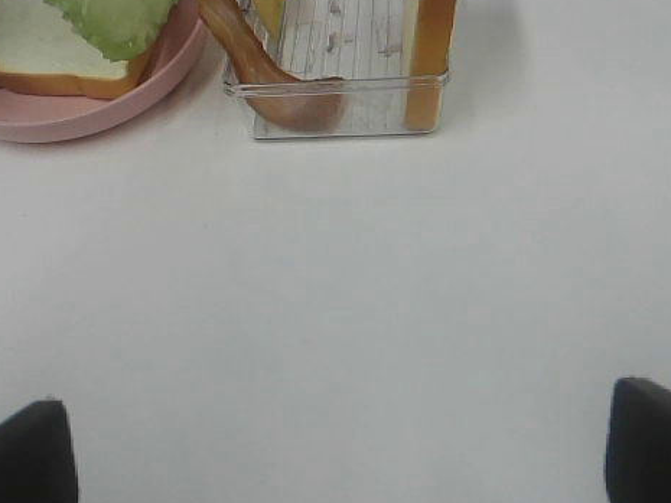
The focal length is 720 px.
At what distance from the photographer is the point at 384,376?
0.356 meters

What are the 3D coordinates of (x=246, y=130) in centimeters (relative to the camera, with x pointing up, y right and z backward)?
(7.8, -5.8, -46.4)

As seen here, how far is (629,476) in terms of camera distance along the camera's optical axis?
0.113 metres

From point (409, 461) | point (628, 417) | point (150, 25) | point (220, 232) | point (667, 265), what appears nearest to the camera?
point (628, 417)

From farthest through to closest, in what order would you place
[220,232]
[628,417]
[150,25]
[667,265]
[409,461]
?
1. [150,25]
2. [220,232]
3. [667,265]
4. [409,461]
5. [628,417]

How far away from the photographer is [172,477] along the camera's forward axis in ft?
1.112

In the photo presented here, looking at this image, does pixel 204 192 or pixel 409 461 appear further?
pixel 204 192

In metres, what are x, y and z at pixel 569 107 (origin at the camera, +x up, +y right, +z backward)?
(0.088, 0.143, -0.446)

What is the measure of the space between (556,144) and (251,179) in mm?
183

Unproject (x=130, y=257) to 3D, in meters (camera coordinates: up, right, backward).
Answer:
(-0.003, -0.118, -0.414)

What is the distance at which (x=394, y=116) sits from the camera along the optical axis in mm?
432

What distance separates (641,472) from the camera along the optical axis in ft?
0.359

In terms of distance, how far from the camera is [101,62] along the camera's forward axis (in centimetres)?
47.4

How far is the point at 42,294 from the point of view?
40.5 cm

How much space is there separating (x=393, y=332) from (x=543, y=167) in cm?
13.8

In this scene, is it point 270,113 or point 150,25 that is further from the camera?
point 150,25

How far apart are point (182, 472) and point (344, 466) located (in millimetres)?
76

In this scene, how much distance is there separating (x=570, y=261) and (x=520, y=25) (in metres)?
0.193

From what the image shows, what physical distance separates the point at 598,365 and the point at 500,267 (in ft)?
0.230

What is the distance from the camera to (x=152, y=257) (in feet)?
1.353

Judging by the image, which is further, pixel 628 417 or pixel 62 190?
pixel 62 190

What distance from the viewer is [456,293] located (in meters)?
0.379

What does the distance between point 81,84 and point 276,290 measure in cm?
20.5
